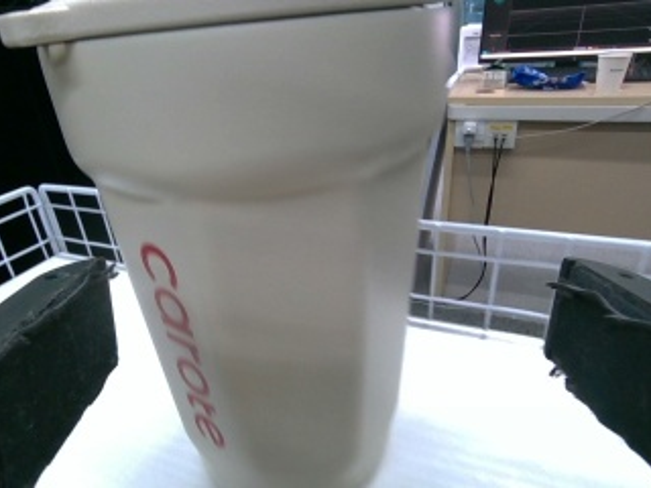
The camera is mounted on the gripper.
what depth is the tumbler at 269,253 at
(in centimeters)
approx. 9.4 centimeters
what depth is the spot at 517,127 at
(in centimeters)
approx. 133.9 centimeters
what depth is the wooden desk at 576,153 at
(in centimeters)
approx. 132.9 centimeters
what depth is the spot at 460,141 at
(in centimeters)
approx. 140.0 centimeters
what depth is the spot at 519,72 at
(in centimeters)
approx. 147.4 centimeters
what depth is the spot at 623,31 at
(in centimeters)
approx. 152.7 centimeters
